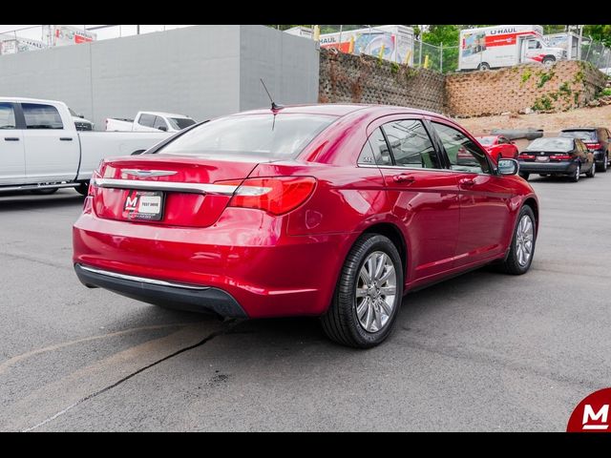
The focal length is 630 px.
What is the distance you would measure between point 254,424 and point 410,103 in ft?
107

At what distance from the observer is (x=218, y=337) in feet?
14.1

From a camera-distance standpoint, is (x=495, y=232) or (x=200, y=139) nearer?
(x=200, y=139)

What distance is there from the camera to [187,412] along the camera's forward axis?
3.15m

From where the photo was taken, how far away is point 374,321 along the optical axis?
4.11 m

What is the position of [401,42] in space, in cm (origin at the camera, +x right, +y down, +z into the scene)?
(533, -1037, 3488)

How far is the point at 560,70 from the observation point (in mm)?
35781

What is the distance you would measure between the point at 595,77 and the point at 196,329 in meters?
39.3

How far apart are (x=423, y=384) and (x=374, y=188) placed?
1.27 meters

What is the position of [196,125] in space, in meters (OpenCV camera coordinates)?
(-0.90, -0.86, 5.19)

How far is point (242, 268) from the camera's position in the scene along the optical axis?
11.3 ft

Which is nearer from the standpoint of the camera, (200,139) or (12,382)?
(12,382)

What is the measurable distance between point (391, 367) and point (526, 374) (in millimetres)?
782

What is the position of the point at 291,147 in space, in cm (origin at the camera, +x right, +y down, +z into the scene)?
(-9, -53, 409)

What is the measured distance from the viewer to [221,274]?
346 cm

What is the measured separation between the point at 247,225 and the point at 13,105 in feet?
31.2

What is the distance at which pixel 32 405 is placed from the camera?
3221 mm

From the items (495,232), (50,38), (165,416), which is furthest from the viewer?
(50,38)

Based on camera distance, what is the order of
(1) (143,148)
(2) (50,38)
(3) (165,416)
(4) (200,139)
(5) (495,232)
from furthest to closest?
(2) (50,38) → (1) (143,148) → (5) (495,232) → (4) (200,139) → (3) (165,416)

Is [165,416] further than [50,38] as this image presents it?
No

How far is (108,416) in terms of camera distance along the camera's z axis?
3102 mm

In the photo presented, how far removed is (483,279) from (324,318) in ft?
9.16

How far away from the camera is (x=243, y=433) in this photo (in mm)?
2938
